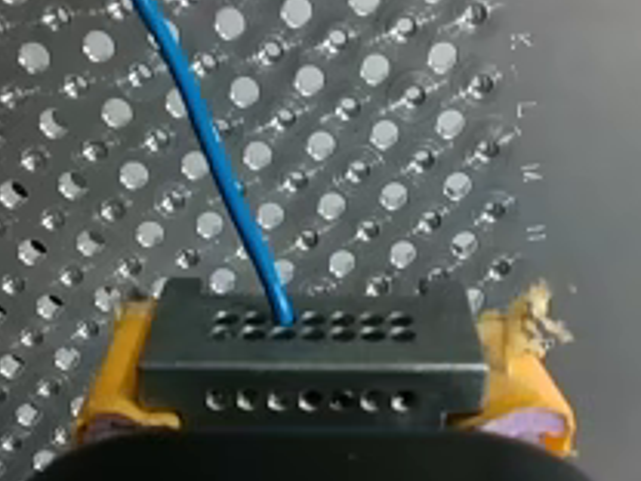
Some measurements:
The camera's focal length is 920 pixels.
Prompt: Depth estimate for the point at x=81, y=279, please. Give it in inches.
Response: approximately 12.1 in

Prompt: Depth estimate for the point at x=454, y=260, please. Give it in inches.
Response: approximately 11.9 in

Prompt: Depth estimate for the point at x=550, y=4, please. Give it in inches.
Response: approximately 10.7 in

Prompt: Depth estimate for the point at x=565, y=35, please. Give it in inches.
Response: approximately 10.8 in

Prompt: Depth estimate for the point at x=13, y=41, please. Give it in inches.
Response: approximately 11.0 in

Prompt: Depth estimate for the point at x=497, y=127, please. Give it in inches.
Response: approximately 11.2 in

